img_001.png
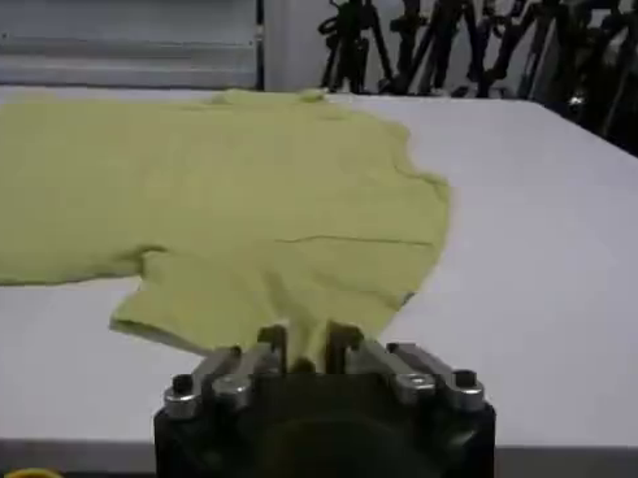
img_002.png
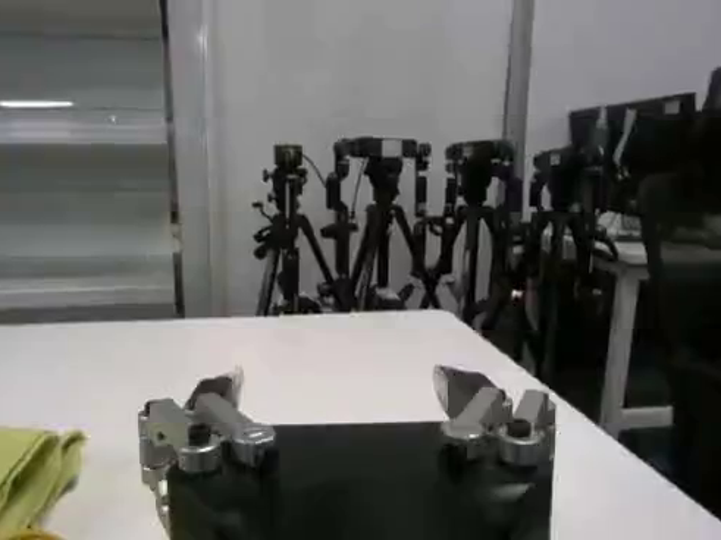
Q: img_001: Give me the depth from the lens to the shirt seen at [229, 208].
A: About 34.8 centimetres.
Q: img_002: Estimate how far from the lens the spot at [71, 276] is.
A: About 120.3 centimetres.
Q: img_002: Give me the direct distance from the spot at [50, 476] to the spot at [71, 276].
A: About 105.6 centimetres.
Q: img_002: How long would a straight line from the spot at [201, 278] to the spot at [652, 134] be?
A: About 141.8 centimetres.
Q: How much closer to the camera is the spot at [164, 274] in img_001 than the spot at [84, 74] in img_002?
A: 111.3 centimetres.
